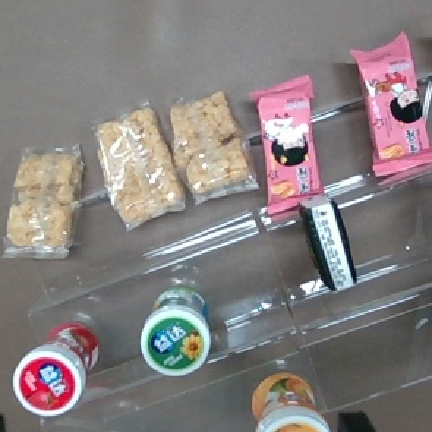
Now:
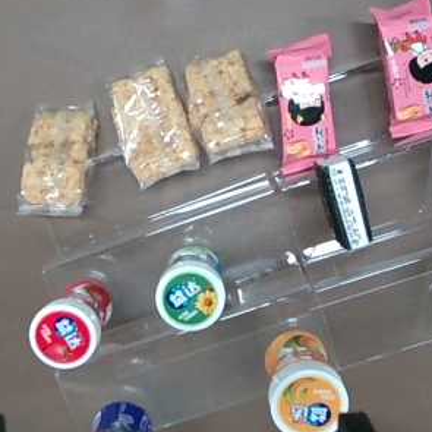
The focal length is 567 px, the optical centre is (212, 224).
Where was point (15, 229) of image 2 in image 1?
[1, 271]
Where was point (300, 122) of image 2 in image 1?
[284, 162]
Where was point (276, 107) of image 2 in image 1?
[260, 148]
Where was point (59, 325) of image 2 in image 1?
[43, 372]
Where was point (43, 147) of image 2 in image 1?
[29, 189]
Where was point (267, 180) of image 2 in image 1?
[252, 220]
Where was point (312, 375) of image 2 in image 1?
[298, 422]
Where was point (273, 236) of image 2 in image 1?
[259, 277]
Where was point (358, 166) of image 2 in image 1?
[341, 206]
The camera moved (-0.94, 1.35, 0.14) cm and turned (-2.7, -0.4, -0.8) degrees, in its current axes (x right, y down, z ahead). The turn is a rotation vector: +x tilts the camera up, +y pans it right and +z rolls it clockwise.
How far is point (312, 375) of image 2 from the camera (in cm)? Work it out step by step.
In image 1: (298, 422)
Lens distortion: small
With the camera's turn undone = (298, 422) rotated by (2.7, 0.4, 0.8) degrees = (298, 394)
Parallax in y = 394 - 375 = 19 px
Pixels from centre = 394 - 224 = 170 px
Depth = (focal length * move down - pixels from centre * move ahead) / parallax = (567 * 1.35 - 170 * 0.14) / 19 = (765.45 - 23.8) / 19 = 741.65 / 19 = 39.0 cm
